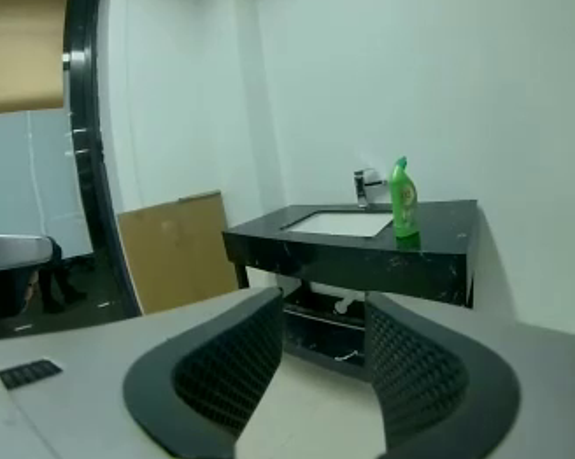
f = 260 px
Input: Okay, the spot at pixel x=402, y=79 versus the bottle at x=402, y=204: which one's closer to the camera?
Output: bottle at x=402, y=204
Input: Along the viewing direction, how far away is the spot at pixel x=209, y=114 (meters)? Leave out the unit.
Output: 1.47
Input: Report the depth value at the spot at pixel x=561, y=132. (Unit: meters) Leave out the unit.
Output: 0.58
